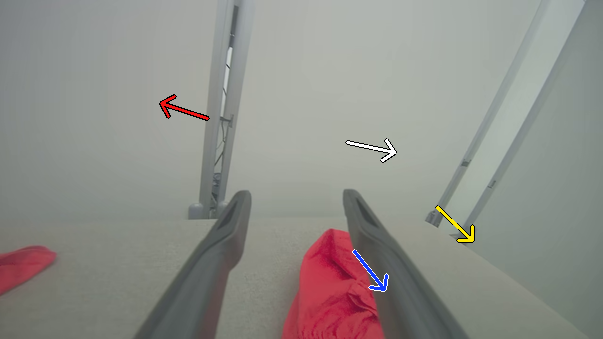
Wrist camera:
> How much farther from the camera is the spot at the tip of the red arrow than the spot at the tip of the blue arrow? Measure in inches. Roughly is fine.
about 18 inches
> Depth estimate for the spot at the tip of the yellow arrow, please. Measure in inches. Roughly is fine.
about 39 inches
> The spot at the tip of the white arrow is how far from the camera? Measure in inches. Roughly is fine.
about 33 inches
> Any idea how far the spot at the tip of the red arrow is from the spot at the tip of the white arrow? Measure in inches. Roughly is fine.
about 29 inches
